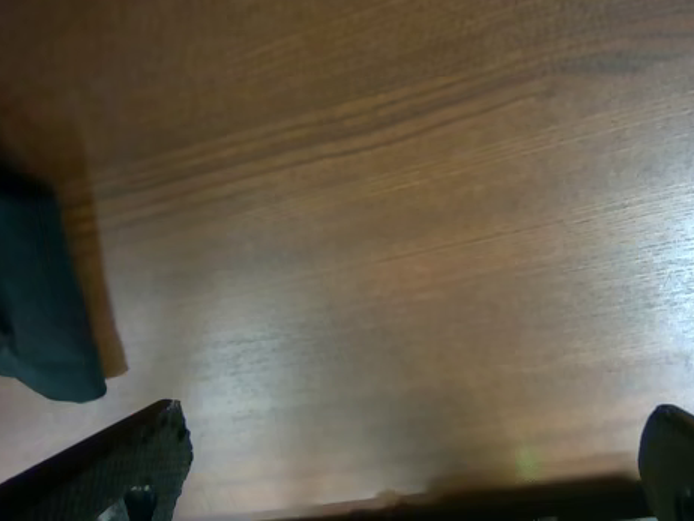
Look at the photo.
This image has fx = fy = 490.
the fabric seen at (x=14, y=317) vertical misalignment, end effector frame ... down 11.9 cm
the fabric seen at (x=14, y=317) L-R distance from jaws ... left 29.2 cm
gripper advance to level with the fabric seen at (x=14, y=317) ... 22.4 cm
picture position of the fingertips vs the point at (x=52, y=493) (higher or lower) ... higher
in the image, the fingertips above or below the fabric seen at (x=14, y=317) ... below
